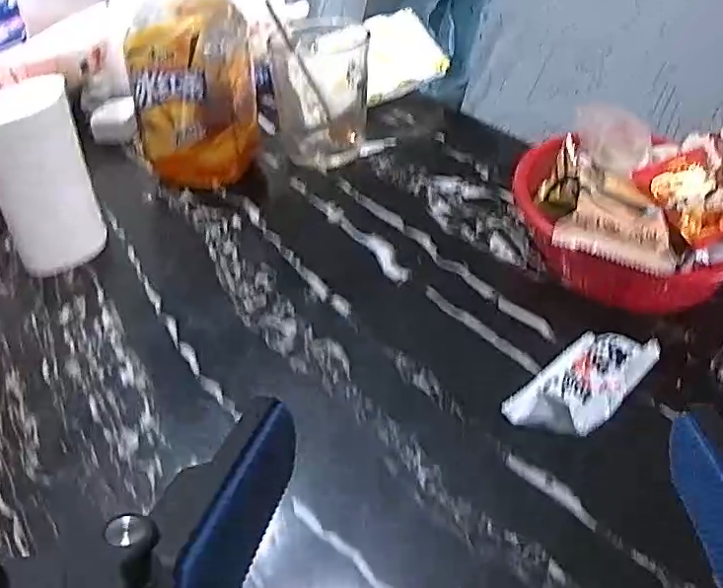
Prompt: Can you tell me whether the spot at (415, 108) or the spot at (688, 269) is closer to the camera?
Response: the spot at (688, 269)

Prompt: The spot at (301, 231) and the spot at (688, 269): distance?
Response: 10.7 inches

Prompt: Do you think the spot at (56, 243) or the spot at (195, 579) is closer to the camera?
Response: the spot at (195, 579)

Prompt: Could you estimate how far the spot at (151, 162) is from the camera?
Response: 19.5 inches

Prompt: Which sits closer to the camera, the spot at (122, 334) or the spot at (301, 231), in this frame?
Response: the spot at (122, 334)

